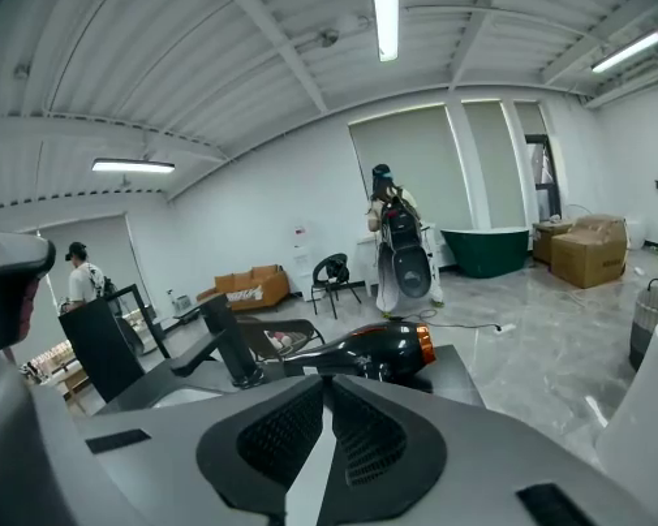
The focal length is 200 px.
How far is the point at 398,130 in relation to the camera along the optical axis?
2.566 metres

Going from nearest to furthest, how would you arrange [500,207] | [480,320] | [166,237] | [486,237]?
[480,320] < [486,237] < [500,207] < [166,237]

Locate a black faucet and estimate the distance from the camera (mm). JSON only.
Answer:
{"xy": [226, 335], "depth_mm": 327}

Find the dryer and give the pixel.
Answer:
(369, 350)

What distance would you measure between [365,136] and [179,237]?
4185mm

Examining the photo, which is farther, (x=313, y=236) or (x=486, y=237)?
(x=313, y=236)

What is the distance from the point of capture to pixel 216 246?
3574 mm

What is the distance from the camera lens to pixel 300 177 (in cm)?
299.3

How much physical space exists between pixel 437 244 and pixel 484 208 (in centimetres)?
91.6

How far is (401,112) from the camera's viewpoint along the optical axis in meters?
2.483

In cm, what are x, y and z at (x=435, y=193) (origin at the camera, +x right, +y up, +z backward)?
(154.9, 103.9, -262.0)

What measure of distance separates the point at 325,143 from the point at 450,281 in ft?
8.764

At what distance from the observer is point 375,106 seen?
2538mm

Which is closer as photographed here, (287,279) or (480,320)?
(480,320)

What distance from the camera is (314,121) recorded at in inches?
108.63

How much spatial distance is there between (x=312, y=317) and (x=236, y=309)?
4.902ft

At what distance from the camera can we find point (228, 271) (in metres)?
3.624

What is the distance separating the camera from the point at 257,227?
10.825 feet

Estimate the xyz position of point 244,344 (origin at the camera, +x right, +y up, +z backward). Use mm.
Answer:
(-169, -159, -356)
